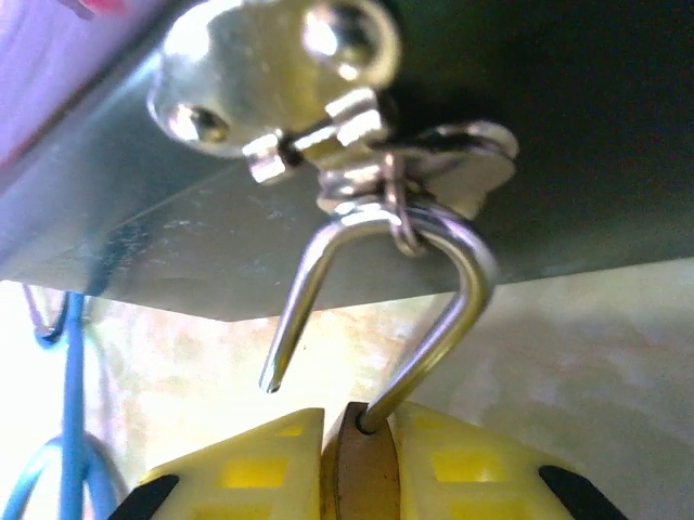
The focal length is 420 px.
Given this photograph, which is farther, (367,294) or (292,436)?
(367,294)

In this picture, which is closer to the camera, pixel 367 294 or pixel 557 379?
pixel 557 379

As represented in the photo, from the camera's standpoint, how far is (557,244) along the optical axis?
0.237ft

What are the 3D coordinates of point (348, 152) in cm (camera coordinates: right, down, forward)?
(0.0, -1.2, 4.7)

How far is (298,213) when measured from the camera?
0.067m

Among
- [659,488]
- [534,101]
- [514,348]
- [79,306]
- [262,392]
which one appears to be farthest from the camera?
[79,306]

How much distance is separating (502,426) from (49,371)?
0.906 ft

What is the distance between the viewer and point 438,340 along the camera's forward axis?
6.4cm

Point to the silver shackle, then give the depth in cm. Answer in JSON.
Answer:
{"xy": [476, 280], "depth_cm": 5.5}

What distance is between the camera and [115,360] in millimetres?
206

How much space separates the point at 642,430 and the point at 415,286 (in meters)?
0.050

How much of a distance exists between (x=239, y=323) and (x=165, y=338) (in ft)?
0.166

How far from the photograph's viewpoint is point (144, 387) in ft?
0.596

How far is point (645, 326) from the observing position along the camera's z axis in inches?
3.04

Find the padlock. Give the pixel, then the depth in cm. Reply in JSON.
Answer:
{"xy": [363, 477], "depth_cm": 7.6}

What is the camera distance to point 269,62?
39mm

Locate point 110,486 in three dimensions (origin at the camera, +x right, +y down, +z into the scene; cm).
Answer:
(-9.9, 9.3, 17.2)

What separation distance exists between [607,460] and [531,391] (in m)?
0.017

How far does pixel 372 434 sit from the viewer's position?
83 millimetres
